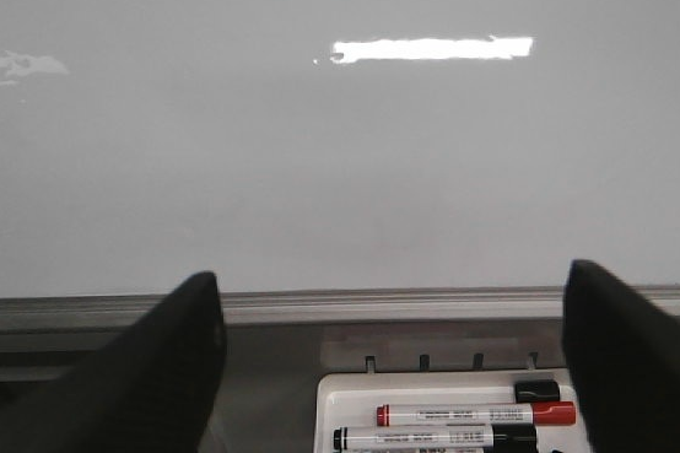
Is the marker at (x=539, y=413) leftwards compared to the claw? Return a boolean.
False
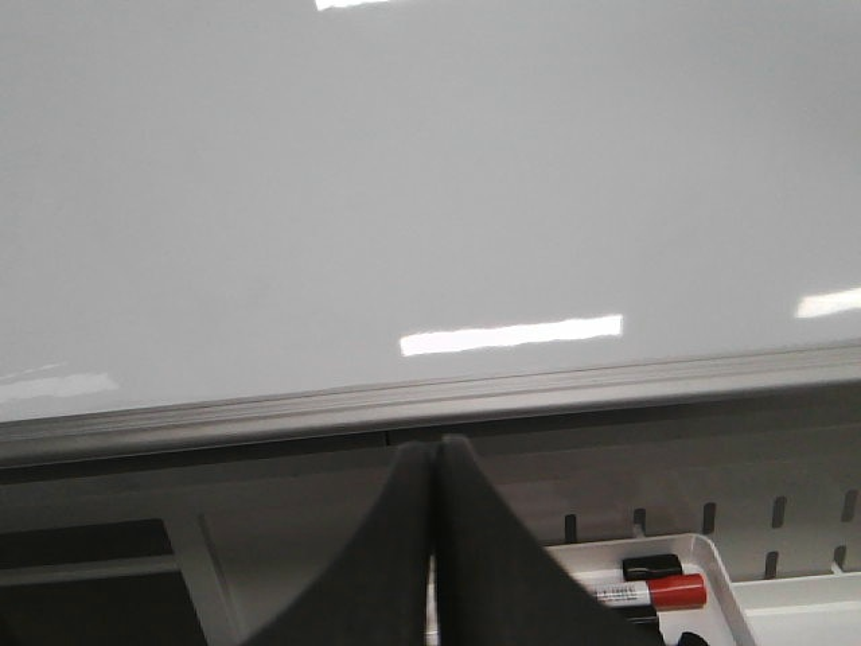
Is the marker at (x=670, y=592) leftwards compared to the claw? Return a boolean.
False
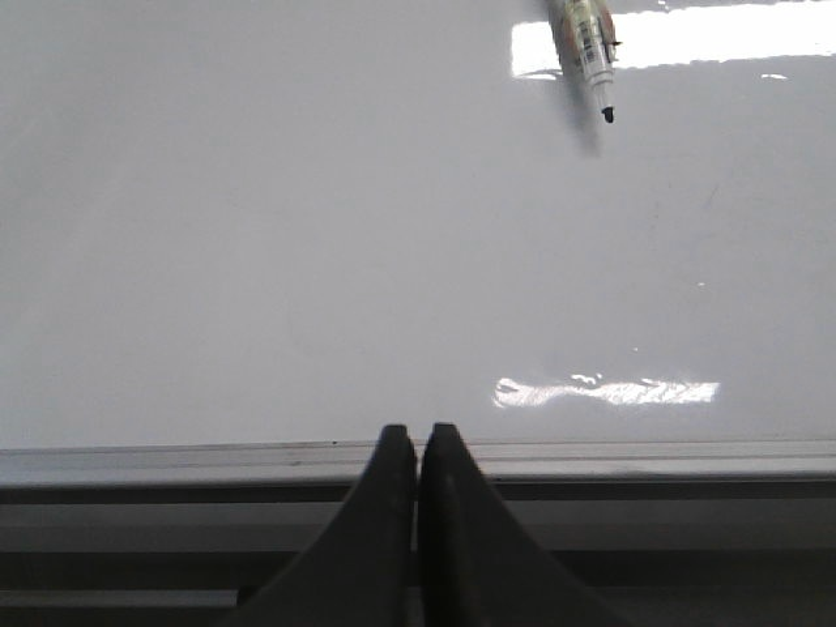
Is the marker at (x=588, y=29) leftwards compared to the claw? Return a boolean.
False
